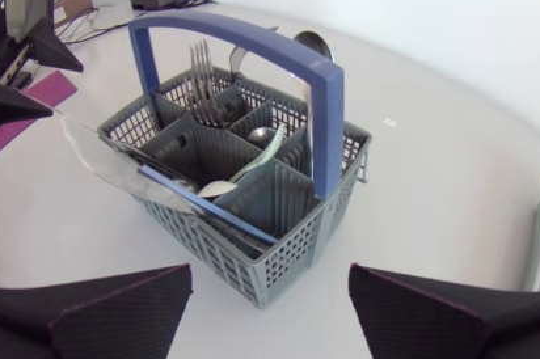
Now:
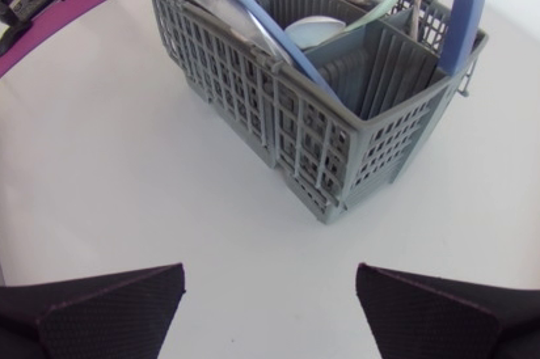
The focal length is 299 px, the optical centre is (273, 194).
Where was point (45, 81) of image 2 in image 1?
[23, 185]
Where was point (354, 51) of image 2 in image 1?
[257, 182]
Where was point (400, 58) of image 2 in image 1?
[291, 184]
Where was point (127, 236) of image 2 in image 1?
hidden
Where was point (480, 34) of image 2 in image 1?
[367, 139]
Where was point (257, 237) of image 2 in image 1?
[209, 323]
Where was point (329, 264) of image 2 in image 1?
[265, 337]
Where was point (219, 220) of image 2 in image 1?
hidden
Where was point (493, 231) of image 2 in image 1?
hidden
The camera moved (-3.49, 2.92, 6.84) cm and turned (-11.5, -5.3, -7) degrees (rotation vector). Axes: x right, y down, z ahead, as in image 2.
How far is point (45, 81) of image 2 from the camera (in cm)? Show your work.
In image 1: (23, 185)
Lens distortion: too large to triangulate
Estimated depth ≈ 33.1 cm
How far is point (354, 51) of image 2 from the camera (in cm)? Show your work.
In image 1: (257, 182)
Lens distortion: too large to triangulate
Estimated depth ≈ 15.9 cm
